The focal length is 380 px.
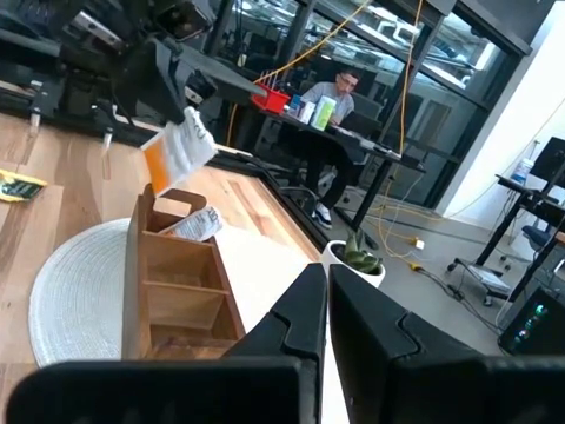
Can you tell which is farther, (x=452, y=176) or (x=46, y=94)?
(x=452, y=176)

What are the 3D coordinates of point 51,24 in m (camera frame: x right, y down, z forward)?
(-0.187, -0.152, 0.310)

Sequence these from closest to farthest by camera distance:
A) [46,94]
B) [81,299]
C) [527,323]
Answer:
[81,299], [46,94], [527,323]

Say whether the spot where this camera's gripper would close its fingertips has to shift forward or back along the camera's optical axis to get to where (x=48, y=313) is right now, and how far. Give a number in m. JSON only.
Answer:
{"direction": "forward", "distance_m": 0.177}

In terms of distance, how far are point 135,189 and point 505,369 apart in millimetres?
571

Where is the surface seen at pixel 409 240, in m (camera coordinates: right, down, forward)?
(1.277, 0.291, 3.791)

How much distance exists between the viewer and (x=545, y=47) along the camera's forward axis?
441.2 cm

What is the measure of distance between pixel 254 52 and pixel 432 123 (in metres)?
2.458

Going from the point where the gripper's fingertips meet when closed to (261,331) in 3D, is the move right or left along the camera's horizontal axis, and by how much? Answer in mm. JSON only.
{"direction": "left", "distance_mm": 17}

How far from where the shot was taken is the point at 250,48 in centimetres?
344.9

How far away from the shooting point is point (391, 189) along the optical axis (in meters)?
4.798

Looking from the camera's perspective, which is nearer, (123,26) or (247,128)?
(123,26)

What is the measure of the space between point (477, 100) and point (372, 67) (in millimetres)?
1700

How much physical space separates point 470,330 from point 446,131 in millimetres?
3024

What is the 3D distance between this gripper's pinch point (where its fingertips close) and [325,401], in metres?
0.254

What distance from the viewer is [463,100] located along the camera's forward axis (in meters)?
4.654

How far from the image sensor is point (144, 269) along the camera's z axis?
312 mm

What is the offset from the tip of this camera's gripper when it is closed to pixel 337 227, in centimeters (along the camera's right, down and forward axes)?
(48.5, 12.6, 333.0)

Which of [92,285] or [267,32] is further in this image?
[267,32]

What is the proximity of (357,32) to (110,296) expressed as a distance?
4056 millimetres

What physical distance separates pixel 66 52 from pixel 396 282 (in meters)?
2.584

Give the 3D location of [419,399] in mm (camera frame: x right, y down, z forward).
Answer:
(17, 24, 47)

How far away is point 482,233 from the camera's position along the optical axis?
16.274 ft

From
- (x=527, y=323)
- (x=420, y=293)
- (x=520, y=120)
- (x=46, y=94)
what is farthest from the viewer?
(x=520, y=120)

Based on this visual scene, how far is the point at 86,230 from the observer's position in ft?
1.340

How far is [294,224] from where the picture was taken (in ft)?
2.224

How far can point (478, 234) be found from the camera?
485.9cm
